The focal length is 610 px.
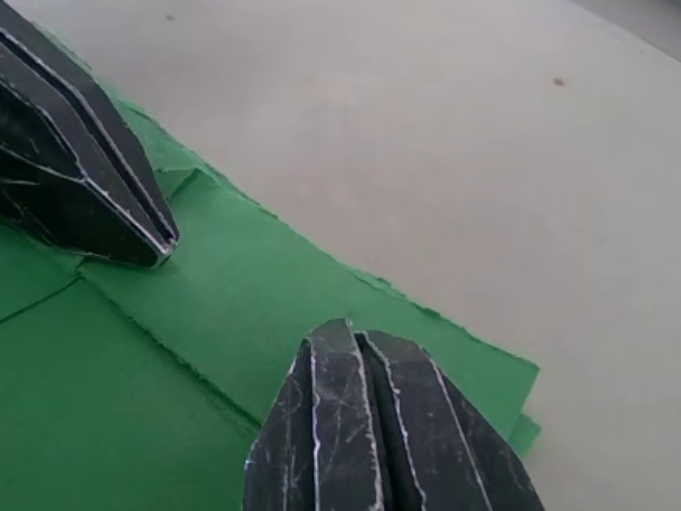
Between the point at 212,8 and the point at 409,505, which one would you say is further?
the point at 212,8

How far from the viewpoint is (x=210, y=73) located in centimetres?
15.6

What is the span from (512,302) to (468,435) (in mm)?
62

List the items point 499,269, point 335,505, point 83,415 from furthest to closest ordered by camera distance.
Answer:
1. point 499,269
2. point 83,415
3. point 335,505

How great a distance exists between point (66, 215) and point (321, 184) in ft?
0.182

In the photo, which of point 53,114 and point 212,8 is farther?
point 212,8

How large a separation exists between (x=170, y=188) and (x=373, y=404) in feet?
0.245

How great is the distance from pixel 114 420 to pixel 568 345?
0.281 feet

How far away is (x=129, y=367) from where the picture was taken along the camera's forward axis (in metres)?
0.101

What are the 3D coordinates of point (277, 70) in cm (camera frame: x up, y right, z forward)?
(5.0, -1.7, 16.4)

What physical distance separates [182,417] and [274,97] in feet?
0.294

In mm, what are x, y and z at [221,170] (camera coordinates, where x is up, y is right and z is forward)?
(19, -26, 133)

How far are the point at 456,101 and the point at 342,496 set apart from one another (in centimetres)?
13.8

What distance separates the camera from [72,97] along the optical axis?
0.101 m

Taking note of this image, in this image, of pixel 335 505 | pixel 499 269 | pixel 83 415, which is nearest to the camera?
pixel 335 505

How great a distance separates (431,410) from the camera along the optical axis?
0.226ft

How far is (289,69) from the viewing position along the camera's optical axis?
0.545 ft

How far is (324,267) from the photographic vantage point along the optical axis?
121mm

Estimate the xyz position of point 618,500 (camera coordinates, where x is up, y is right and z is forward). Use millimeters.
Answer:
(-41, 46, 101)

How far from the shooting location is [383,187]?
14.2 cm

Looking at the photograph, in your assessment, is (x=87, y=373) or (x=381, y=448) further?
(x=87, y=373)

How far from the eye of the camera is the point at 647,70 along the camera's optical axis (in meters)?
0.212

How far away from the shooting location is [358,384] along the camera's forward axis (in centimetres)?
7.2
